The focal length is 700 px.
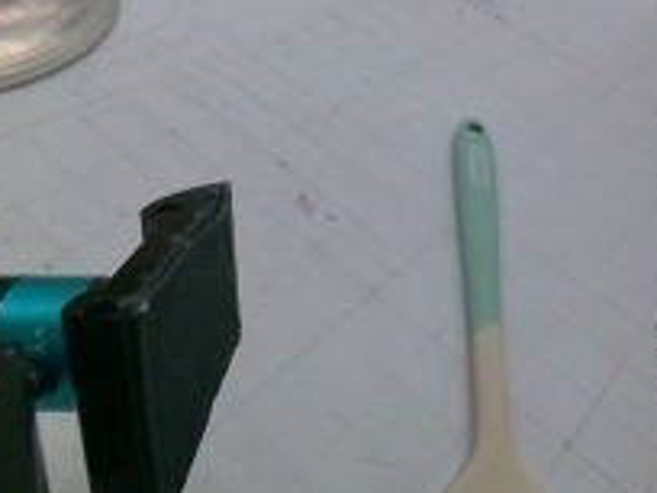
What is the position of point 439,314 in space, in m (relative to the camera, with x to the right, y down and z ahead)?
(0.035, 0.021, 0.220)

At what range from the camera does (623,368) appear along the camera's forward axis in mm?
217

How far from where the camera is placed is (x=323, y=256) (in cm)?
22.9

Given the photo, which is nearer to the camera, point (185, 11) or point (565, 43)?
point (185, 11)

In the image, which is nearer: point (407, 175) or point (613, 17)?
point (407, 175)

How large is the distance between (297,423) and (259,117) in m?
0.128

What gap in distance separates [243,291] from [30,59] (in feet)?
0.425

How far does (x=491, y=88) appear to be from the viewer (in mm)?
313

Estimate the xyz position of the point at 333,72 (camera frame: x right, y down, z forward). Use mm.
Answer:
(2, -75, 299)

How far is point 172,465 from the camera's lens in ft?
0.267

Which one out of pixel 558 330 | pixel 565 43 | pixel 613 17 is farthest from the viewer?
pixel 613 17

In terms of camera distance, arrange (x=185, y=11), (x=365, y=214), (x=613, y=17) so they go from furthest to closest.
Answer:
(x=613, y=17), (x=185, y=11), (x=365, y=214)

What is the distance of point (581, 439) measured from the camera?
198mm

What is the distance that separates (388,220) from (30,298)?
6.75 inches

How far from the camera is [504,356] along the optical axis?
0.214 meters

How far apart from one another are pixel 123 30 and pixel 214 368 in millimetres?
237

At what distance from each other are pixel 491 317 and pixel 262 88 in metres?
0.133

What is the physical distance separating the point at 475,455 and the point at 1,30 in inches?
8.99

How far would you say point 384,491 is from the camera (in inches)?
7.06

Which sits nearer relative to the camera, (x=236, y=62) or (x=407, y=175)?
(x=407, y=175)

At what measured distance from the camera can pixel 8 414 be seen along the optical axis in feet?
0.206

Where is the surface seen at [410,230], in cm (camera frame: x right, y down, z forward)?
(2.9, -0.6, 24.3)

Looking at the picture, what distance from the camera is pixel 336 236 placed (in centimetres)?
23.5
